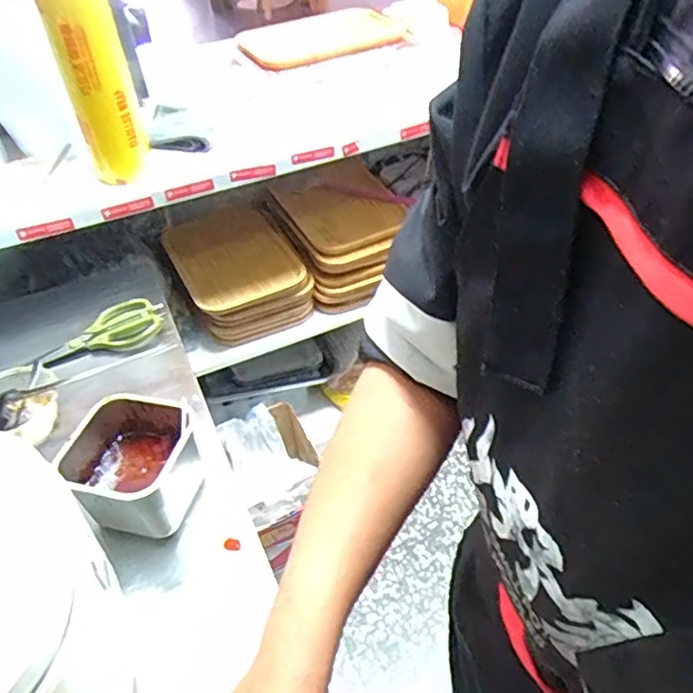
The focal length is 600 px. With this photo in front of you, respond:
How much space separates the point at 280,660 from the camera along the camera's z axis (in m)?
0.35

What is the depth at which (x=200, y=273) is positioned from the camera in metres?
1.25

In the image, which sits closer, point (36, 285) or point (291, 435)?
point (36, 285)

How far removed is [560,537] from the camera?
22.9cm

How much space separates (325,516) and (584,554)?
0.623ft

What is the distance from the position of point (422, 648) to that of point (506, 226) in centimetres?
124.4

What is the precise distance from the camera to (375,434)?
38.4 cm

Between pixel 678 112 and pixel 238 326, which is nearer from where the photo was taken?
pixel 678 112

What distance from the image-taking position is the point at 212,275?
49.49 inches

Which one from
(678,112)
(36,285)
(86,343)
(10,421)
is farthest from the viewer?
(36,285)

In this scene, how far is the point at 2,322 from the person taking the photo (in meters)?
0.93

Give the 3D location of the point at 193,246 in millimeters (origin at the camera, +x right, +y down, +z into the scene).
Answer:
(-338, -221, 1318)

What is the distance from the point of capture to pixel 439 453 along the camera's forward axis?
390 millimetres

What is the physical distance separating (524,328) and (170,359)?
2.056 ft

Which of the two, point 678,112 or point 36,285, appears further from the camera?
point 36,285

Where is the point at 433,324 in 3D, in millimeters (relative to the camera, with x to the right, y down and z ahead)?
(49, -13, 337)

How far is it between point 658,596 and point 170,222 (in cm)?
135.3

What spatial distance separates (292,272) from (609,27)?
1.09 m

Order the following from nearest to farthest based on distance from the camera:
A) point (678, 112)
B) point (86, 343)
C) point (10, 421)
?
1. point (678, 112)
2. point (10, 421)
3. point (86, 343)

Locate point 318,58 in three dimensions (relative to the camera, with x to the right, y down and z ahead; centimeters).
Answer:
(-6.6, -67.9, 140.5)

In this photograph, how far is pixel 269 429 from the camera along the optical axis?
1383mm

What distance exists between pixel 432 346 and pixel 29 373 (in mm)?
632

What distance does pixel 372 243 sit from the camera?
4.199 ft
